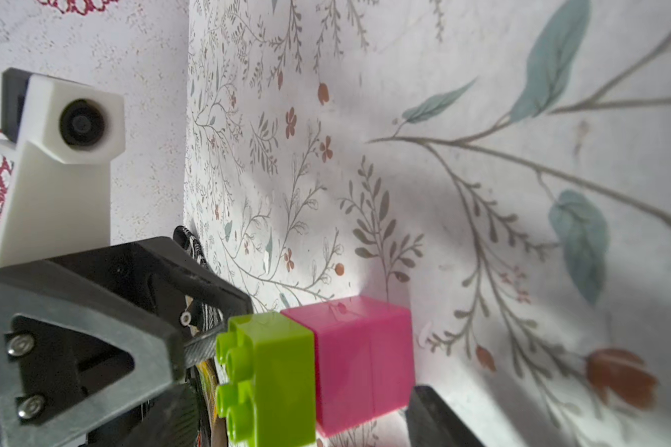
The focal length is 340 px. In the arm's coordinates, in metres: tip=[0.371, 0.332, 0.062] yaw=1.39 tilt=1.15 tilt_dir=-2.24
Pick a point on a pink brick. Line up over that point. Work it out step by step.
Pink brick: pixel (362, 328)
Going straight down, the gripper lands at: (427, 370)
Gap right in the image: about -0.007 m
Gap up in the image: about 0.015 m
Image right, in the arm's axes = (cos(yaw), sin(yaw)) = (cos(1.39), sin(1.39)) = (0.180, 0.984)
Image up, in the arm's axes = (-sin(yaw), cos(yaw)) = (-0.984, 0.180)
Move = gap right * image right + gap up * image up = -0.007 * (0.180, 0.984) + 0.015 * (-0.984, 0.180) = (-0.016, -0.004) m
Target = tip + move = (0.371, 0.332) + (-0.016, -0.004) = (0.355, 0.328) m
Length of the move = sqrt((-0.016)^2 + (-0.004)^2) = 0.016 m
Lined up to begin with (within 0.02 m)? 0.016 < 0.02, so yes
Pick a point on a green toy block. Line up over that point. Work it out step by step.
Green toy block: pixel (265, 347)
Going straight down, the gripper lands at: (427, 370)
Gap right in the image: about -0.008 m
Gap up in the image: about 0.015 m
Image right, in the arm's axes = (cos(yaw), sin(yaw)) = (cos(1.39), sin(1.39)) = (0.180, 0.984)
Image up, in the arm's axes = (-sin(yaw), cos(yaw)) = (-0.984, 0.180)
Move = gap right * image right + gap up * image up = -0.008 * (0.180, 0.984) + 0.015 * (-0.984, 0.180) = (-0.016, -0.005) m
Target = tip + move = (0.371, 0.332) + (-0.016, -0.005) = (0.355, 0.327) m
Length of the move = sqrt((-0.016)^2 + (-0.005)^2) = 0.017 m
Lined up to begin with (within 0.02 m)? 0.017 < 0.02, so yes
